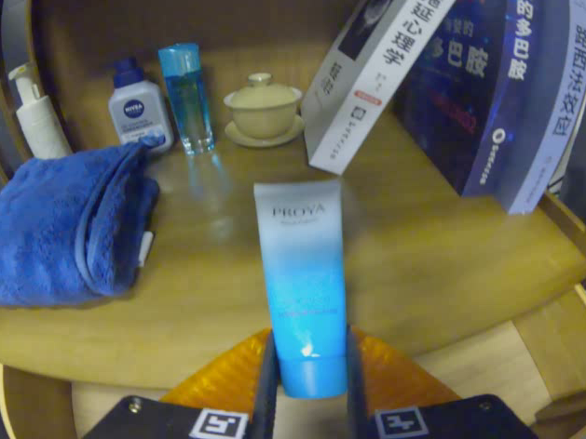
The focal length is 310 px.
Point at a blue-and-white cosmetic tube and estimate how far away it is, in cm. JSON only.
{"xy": [296, 205], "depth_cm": 12.3}
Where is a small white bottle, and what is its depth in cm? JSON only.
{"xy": [135, 102], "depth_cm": 26.2}
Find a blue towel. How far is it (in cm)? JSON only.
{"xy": [57, 270], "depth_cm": 13.7}
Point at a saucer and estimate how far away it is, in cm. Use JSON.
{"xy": [235, 135], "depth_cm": 30.9}
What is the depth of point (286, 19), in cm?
28.8
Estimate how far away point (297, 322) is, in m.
0.127
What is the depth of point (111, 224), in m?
0.164
